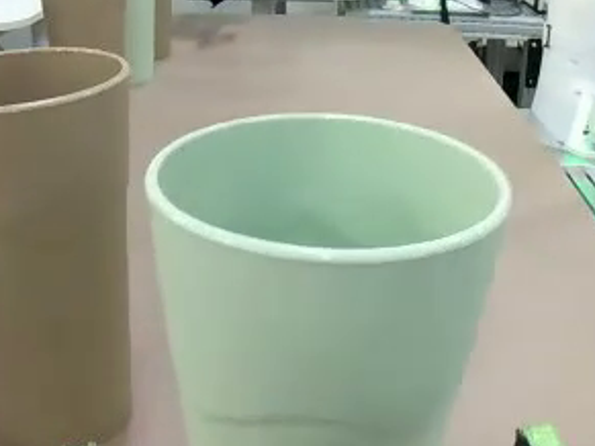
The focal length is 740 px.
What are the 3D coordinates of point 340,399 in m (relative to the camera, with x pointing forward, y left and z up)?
(0.158, -0.010, -0.038)

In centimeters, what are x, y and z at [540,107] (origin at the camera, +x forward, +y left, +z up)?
(106.7, -36.7, 17.3)

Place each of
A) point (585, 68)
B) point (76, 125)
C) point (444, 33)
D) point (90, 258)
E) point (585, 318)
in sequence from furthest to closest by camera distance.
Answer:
point (444, 33), point (585, 68), point (585, 318), point (90, 258), point (76, 125)

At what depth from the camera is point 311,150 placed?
219mm

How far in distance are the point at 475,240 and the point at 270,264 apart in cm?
4.3

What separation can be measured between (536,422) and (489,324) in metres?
0.084

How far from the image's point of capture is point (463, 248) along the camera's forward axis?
14.9 centimetres

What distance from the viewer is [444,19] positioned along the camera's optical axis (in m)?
2.105

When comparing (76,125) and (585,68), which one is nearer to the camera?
(76,125)

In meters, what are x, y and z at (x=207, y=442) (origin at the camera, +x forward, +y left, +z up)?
(0.181, 0.022, -0.056)

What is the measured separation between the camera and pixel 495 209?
0.534 ft

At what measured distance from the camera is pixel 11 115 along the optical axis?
0.223m

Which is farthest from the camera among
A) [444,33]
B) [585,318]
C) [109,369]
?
[444,33]

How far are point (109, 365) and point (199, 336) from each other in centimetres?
14.9

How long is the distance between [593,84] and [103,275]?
910 mm

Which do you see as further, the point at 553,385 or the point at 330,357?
the point at 553,385

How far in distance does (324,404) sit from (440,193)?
7.3 centimetres

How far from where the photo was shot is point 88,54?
0.953ft

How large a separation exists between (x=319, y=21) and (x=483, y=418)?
0.906 m

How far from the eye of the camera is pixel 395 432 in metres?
0.169

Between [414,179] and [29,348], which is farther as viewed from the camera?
[29,348]

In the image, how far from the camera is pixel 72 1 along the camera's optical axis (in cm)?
63.3

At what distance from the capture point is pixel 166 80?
823 mm
